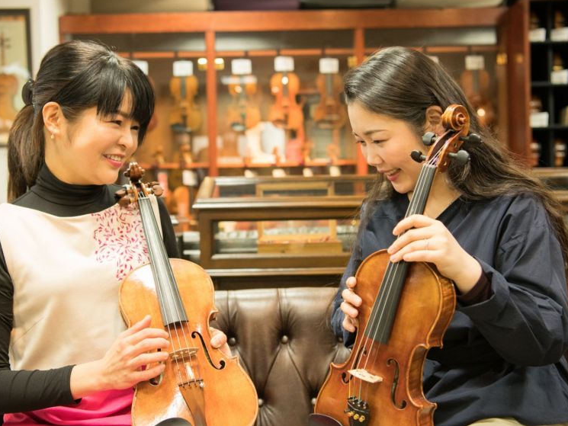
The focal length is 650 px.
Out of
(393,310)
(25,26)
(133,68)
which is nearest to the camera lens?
(393,310)

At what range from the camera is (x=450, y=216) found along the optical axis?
147 centimetres

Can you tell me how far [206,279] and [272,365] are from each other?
582mm

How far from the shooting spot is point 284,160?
5115mm

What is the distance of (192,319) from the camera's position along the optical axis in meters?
1.35

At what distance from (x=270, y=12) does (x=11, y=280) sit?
3.96m

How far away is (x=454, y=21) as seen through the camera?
5.02 m

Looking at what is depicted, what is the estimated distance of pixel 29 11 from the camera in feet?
15.3

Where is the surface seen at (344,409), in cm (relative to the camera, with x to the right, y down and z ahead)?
(12, 39, 130)

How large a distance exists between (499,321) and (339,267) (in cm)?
114

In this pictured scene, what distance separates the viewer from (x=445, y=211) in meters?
1.48

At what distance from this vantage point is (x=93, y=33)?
16.3ft

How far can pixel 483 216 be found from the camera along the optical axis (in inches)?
55.5

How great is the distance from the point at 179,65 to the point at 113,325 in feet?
12.8

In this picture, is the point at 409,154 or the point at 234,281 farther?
the point at 234,281

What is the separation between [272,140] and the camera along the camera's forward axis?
515cm

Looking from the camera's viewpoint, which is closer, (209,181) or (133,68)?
(133,68)

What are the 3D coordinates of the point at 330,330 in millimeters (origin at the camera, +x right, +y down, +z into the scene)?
(134, 340, 1899)

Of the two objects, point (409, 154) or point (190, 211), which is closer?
point (409, 154)

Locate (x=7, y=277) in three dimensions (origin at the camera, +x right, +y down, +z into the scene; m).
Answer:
(-0.58, 0.14, 1.37)

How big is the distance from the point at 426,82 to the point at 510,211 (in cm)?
34

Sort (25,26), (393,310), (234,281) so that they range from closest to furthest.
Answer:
(393,310) < (234,281) < (25,26)

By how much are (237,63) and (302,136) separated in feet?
2.48
